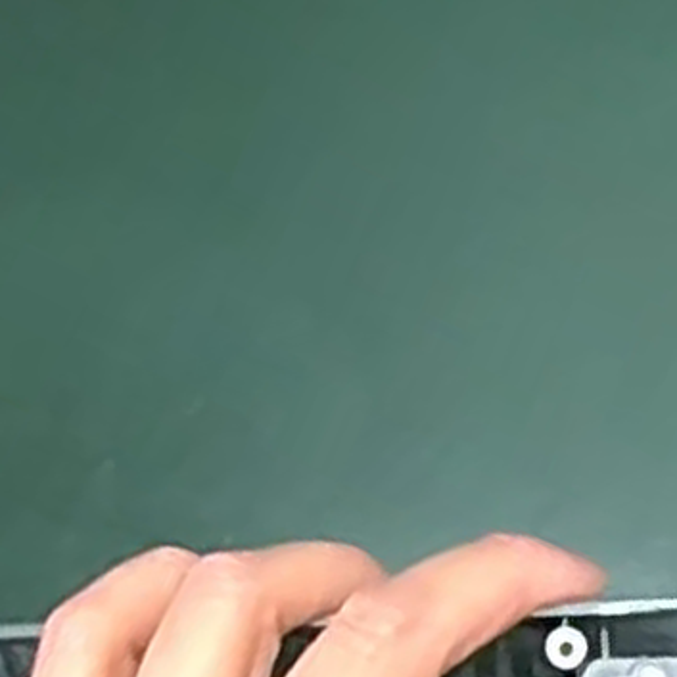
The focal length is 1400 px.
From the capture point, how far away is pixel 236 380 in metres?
0.35

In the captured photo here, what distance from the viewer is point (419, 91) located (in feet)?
1.21

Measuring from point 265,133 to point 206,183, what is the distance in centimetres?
2.0

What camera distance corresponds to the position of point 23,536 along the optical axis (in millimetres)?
333

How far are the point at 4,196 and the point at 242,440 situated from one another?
0.332 ft

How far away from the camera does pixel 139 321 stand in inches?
14.06

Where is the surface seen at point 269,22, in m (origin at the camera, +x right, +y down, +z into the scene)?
(-0.019, -0.087, 0.384)

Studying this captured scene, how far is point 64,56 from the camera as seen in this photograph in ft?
1.30

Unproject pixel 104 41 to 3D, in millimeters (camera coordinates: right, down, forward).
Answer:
(-65, -83, 396)

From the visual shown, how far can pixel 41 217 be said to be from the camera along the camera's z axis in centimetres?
37.9

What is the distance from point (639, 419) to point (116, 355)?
0.423 feet

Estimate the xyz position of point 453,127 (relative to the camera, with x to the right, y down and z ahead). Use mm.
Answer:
(30, -55, 364)

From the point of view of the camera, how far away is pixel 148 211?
0.37 m

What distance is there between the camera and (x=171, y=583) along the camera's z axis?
9.91 inches

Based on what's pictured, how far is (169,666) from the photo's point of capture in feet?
0.79

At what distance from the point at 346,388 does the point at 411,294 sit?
0.03 metres
